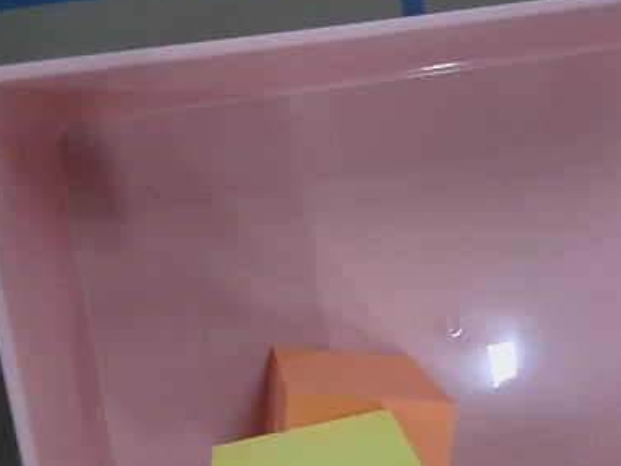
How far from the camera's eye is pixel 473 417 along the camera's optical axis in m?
0.340

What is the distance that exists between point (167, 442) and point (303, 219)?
0.355 feet

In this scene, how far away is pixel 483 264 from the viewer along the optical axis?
33.6 cm

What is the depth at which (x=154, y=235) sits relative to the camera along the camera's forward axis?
1.016 ft

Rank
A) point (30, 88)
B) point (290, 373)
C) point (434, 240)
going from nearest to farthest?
point (30, 88) → point (290, 373) → point (434, 240)

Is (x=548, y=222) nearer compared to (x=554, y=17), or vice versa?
(x=554, y=17)

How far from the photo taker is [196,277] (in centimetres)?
31.4

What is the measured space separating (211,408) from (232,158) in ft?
0.342

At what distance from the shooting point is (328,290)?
0.325 meters

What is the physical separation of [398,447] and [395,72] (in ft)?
0.526

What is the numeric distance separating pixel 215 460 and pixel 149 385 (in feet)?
0.298

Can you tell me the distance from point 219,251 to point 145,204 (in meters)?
0.036

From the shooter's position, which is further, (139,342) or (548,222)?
(548,222)

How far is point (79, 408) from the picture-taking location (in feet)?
0.887

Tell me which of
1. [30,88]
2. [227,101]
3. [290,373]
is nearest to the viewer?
[30,88]

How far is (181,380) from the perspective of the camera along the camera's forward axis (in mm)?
316

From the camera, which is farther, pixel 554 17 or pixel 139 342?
pixel 139 342

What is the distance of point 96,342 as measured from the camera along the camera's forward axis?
0.308 metres

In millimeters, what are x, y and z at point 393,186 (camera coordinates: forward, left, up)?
(330, -36, 20)

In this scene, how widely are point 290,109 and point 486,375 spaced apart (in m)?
0.145

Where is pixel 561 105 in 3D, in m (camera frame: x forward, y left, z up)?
(0.339, -0.113, 0.058)

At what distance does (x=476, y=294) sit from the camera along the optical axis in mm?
336

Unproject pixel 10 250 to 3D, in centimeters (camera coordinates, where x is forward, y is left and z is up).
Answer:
(22.4, 8.9, -0.5)
